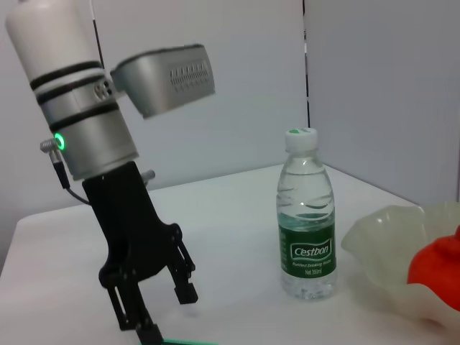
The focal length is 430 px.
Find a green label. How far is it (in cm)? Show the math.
Pixel: (307, 251)
Edge pixels: (281, 253), (334, 250)
Size in the image = sqrt((334 - 281)^2 + (253 - 250)^2) = 53 px
Physical size: about 5.5 cm
Depth = focal length * physical size / size in the image = 430 * 5.5 / 53 = 44.6 cm
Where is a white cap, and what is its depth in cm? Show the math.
Pixel: (300, 139)
Edge pixels: (285, 141), (317, 138)
Size in the image = sqrt((317 - 285)^2 + (141 - 138)^2) = 32 px
Physical size: about 3.1 cm
Depth = focal length * physical size / size in the image = 430 * 3.1 / 32 = 41.7 cm
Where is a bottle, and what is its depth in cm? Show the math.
Pixel: (305, 195)
Edge pixels: (300, 128), (311, 299)
Size in the image = sqrt((311 - 300)^2 + (299 - 128)^2) = 171 px
Physical size: about 18.0 cm
Depth = focal length * physical size / size in the image = 430 * 18.0 / 171 = 45.3 cm
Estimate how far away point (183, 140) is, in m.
0.882
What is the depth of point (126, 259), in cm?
34.6
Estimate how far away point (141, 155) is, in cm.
86.6
